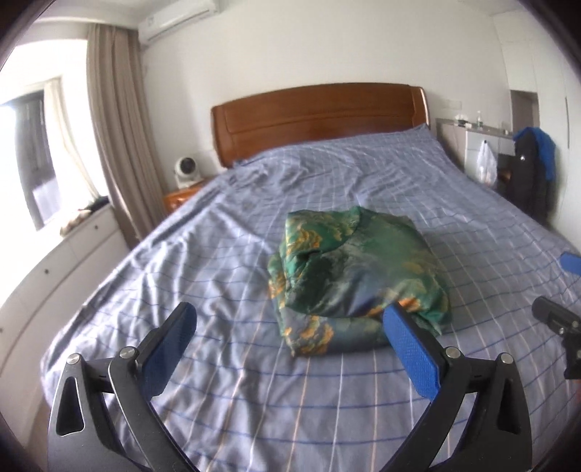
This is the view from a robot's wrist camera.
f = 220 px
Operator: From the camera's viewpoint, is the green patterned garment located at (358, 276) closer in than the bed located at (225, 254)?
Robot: Yes
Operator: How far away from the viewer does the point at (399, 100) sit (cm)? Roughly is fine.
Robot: 147 cm
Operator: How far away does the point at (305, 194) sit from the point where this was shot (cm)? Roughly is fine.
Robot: 102 cm
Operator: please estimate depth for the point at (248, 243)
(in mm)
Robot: 656 mm
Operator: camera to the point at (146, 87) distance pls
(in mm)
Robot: 1589 mm
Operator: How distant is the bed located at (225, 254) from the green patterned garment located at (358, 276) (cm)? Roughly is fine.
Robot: 44 cm
